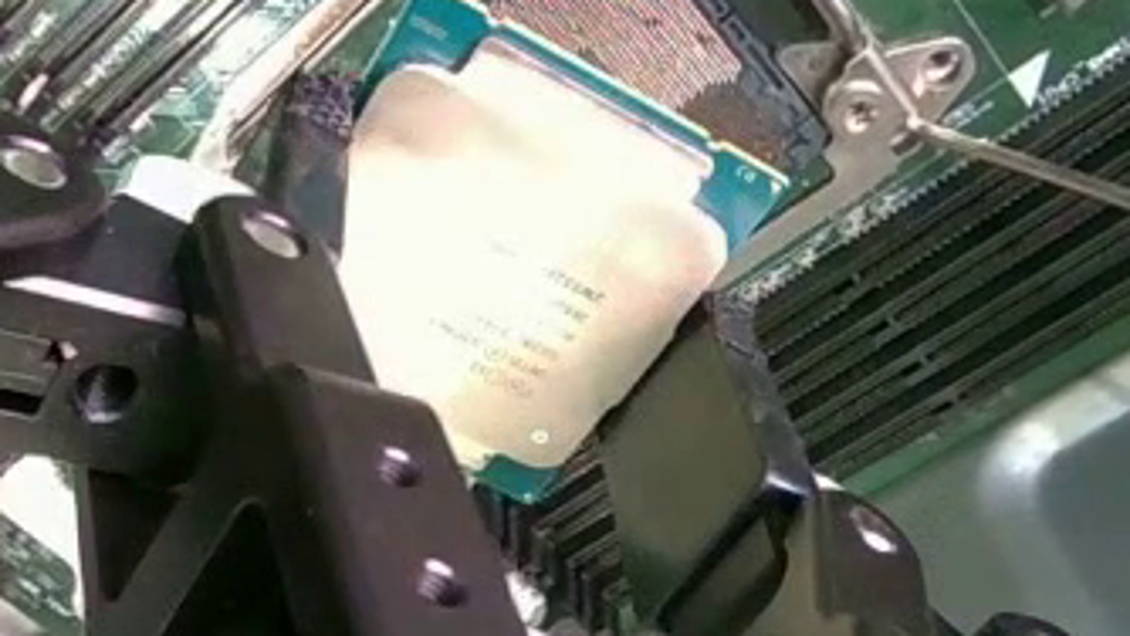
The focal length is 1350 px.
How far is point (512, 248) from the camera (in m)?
0.146
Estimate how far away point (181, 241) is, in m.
0.116
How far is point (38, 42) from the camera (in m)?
0.192
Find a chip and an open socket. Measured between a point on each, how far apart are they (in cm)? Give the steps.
Chip: pixel (546, 285), depth: about 14.9 cm
Open socket: pixel (664, 5), depth: about 18.7 cm
Difference across the image: about 4.5 cm
Depth difference = 18.7 - 14.9 = 3.8 cm
Total distance = sqrt(difference across the image^2 + depth difference^2) = sqrt(4.5^2 + 3.8^2) = 5.9 cm
